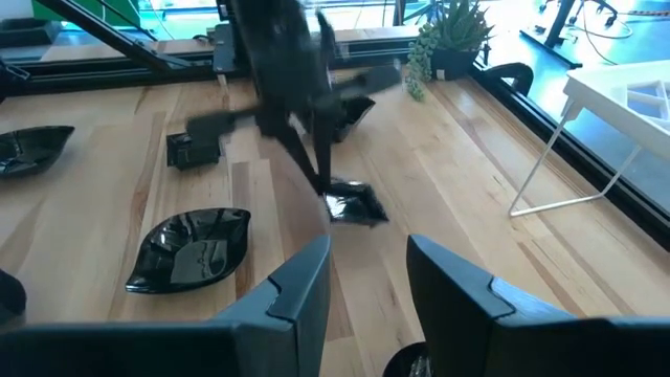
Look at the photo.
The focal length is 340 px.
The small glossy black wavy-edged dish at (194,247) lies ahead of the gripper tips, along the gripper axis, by 6.7 inches.
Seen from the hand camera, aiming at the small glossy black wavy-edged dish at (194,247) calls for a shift down.
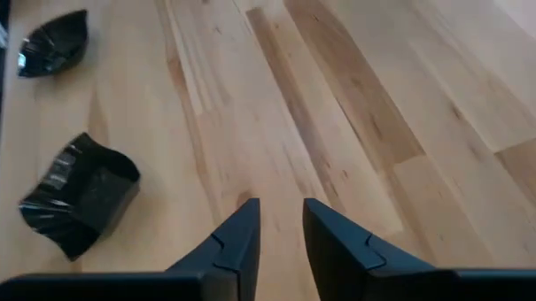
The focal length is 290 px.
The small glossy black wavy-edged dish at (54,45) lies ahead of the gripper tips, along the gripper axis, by 11.0 inches.
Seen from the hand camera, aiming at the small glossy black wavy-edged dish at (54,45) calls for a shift up.
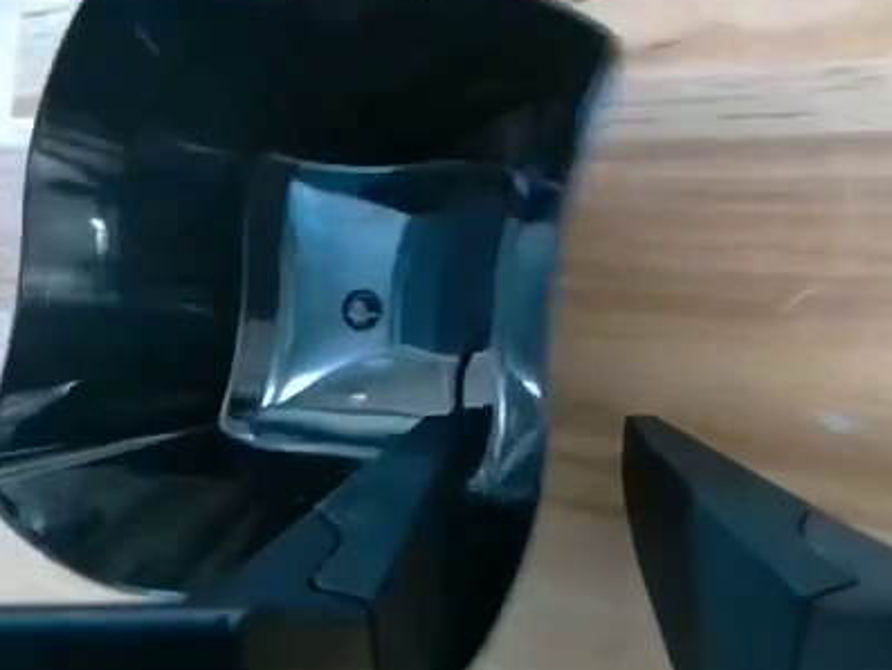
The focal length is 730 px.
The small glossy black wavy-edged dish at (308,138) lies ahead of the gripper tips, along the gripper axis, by 1.7 inches.
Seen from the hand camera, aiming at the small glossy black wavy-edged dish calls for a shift up.
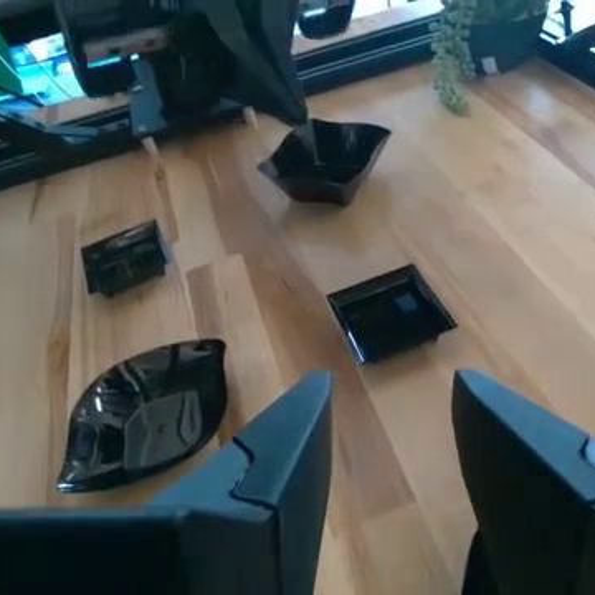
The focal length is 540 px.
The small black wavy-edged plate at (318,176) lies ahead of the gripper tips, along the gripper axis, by 14.5 inches.
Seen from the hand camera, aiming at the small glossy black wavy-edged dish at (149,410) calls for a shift down.
